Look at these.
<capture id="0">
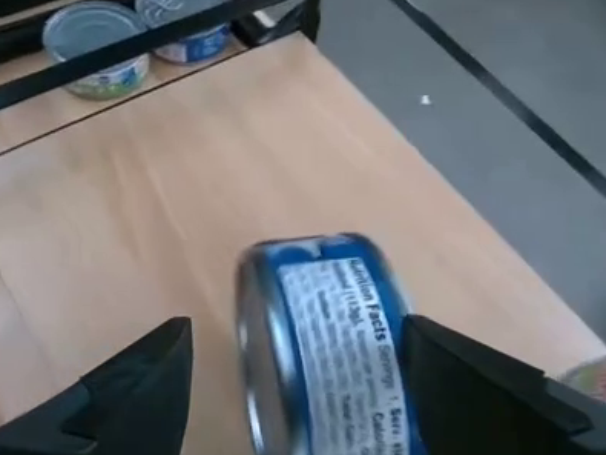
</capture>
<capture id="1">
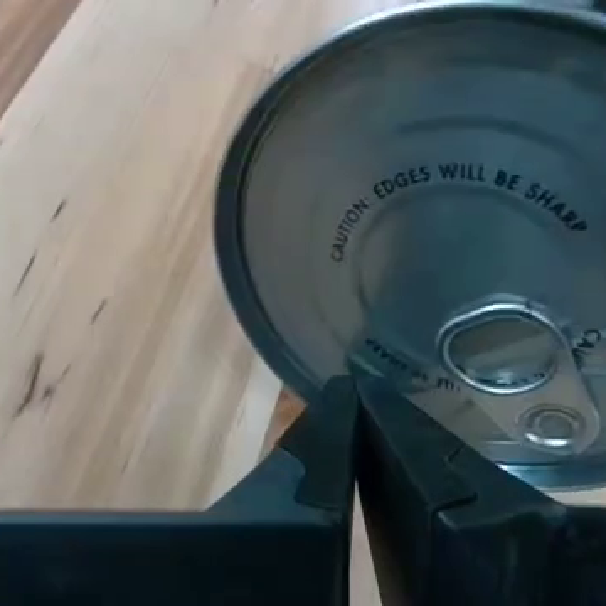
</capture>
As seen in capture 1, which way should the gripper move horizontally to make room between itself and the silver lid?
left

